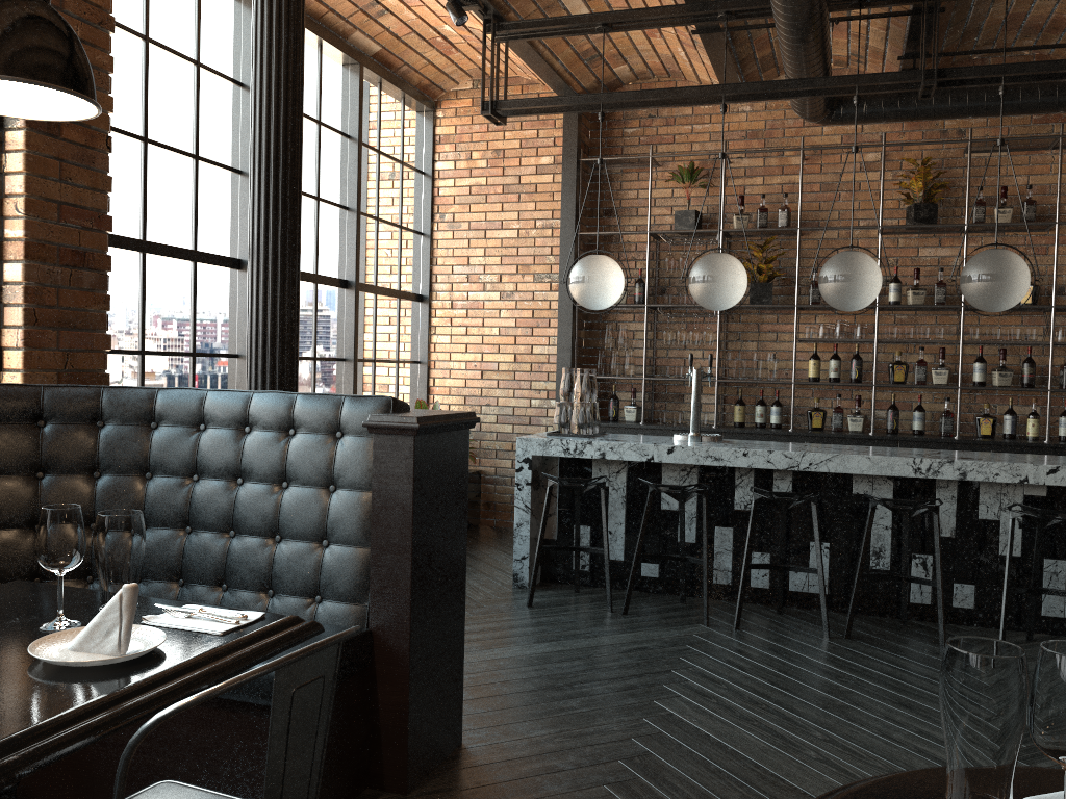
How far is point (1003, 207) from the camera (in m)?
6.468
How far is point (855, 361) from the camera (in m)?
6.825
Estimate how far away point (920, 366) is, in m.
6.683
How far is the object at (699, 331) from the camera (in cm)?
730.9
